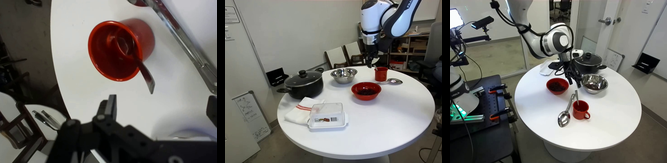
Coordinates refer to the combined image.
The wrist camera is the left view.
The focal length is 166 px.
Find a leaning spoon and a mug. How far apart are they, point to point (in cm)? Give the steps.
Leaning spoon: at (146, 76), depth ~ 20.1 cm
Mug: at (146, 38), depth ~ 26.0 cm
Gap in the image plane ~ 6.1 cm
Depth gap = 26.0 - 20.1 = 5.9 cm
Distance = sqrt(gap in the image plane**2 + depth gap**2) = sqrt(6.1**2 + 5.9**2) = 8.5 cm
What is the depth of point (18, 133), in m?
1.31
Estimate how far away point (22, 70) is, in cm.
174.5
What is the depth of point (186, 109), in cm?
32.6
